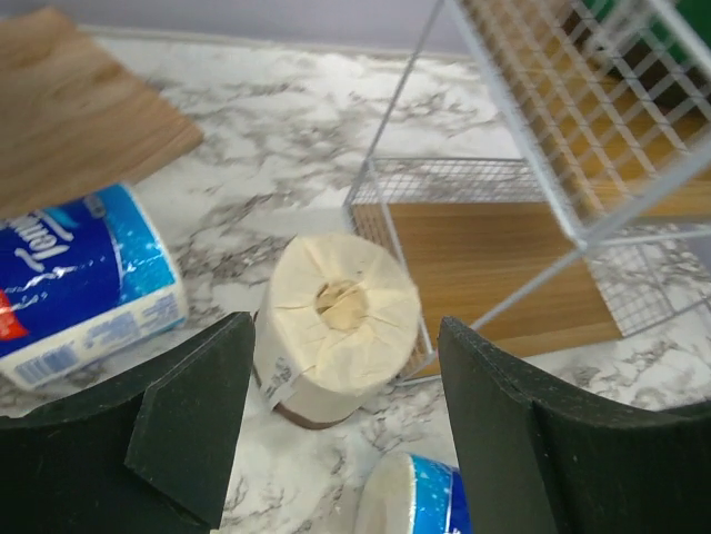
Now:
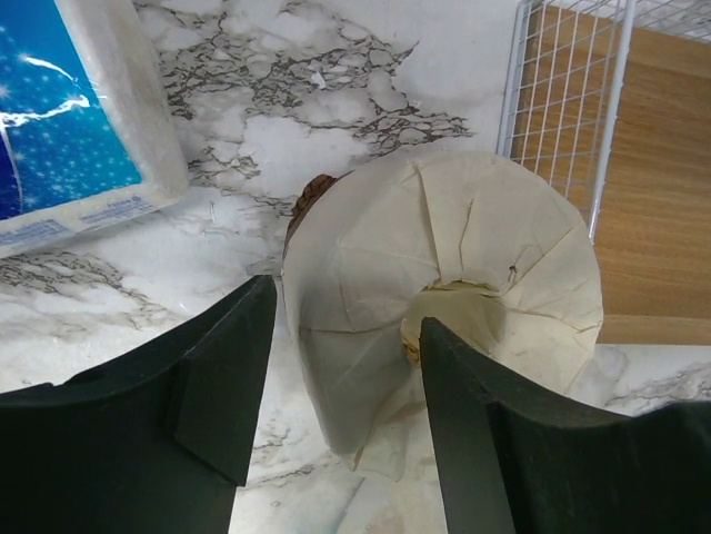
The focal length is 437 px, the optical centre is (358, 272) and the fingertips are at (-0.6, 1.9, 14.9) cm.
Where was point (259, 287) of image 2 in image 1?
[235, 322]
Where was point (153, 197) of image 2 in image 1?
[178, 300]
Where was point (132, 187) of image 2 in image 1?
[170, 287]
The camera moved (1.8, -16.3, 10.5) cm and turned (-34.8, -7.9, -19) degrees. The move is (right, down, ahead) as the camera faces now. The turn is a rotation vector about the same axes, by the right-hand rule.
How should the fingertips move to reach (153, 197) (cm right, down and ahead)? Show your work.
In image 1: (178, 300)
Lens distortion: small
Without the rotation = (178, 300) rotated by (34.8, 7.9, 19) degrees = (267, -46)
Disparity in y = -46 - 197 = -243 px
Pixels from centre = -46 - 272 = -318 px
Depth = (focal length × move down - pixels from centre × move ahead) / disparity = (437 × (-16.3) - (-318) × 10.5) / (-243) = (-7123.1 - (-3339)) / (-243) = -3784.1 / (-243) = 15.6 cm
Right of the camera = (x - centre x) × depth / focal length = (153 - 358) × 15.6 / 437 = -7.3 cm
Down from the camera = (y - centre y) × depth / focal length = (197 - 272) × 15.6 / 437 = -2.7 cm
From the fingertips = (right, down, depth) - fingertips = (-7.3, -2.7, 15.6) - (-0.6, 1.9, 14.9) = (-6.7, -4.6, 0.7) cm
Between the fingers? no
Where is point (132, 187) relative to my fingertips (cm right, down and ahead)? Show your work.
In image 1: (170, 287)
Lens distortion: small
Without the rotation = (170, 287) rotated by (34.8, 7.9, 19) degrees = (260, -68)
Disparity in y = -68 - 187 = -255 px
Pixels from centre = -68 - 272 = -340 px
Depth = (focal length × move down - pixels from centre × move ahead) / disparity = (437 × (-16.3) - (-340) × 10.5) / (-255) = (-7123.1 - (-3570)) / (-255) = -3553.1 / (-255) = 13.9 cm
Right of the camera = (x - centre x) × depth / focal length = (132 - 358) × 13.9 / 437 = -7.2 cm
Down from the camera = (y - centre y) × depth / focal length = (187 - 272) × 13.9 / 437 = -2.7 cm
From the fingertips = (right, down, depth) - fingertips = (-7.2, -2.7, 13.9) - (-0.6, 1.9, 14.9) = (-6.6, -4.6, -1.0) cm
Between the fingers? no
